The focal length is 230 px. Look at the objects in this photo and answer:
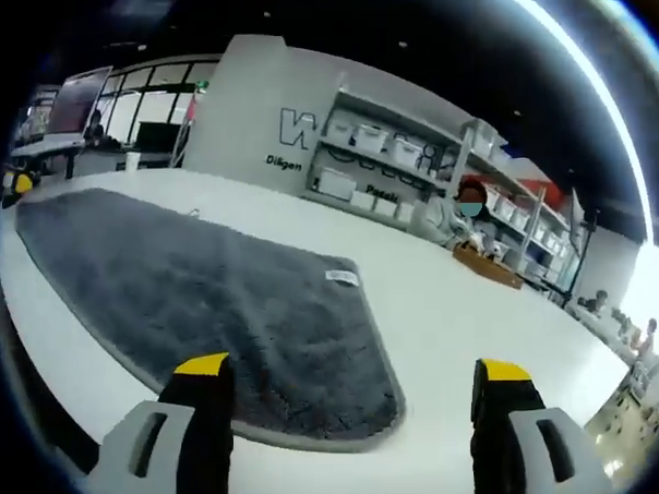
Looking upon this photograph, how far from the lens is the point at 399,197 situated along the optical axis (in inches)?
111.28

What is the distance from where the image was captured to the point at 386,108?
6.528 ft

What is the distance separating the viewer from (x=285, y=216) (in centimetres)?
66.2

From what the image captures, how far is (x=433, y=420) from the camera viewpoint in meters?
0.136

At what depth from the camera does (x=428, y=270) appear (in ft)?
1.961

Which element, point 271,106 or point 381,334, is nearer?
point 381,334

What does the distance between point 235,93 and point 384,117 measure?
1904 mm

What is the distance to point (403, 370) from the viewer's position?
0.641 ft

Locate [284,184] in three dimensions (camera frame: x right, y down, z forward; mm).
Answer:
(-566, -770, 2756)

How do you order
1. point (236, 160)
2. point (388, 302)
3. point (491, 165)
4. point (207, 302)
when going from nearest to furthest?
point (207, 302), point (388, 302), point (491, 165), point (236, 160)

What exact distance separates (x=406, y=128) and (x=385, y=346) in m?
2.807

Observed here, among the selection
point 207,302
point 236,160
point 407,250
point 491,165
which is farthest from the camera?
point 236,160

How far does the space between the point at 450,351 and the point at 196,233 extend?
409 mm

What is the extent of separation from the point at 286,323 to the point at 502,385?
18.7cm

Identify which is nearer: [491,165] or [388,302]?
[388,302]

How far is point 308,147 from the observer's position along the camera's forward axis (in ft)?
8.641

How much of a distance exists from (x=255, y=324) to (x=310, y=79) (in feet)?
10.143

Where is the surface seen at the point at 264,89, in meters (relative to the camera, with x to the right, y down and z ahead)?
(-0.855, -1.986, 2.345)

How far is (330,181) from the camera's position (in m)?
2.374

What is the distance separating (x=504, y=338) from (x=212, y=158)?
318.6 centimetres

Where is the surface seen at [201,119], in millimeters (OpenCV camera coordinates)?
(-1706, -1674, 2344)

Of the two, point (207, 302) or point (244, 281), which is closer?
point (207, 302)

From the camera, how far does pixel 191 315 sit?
0.174 meters
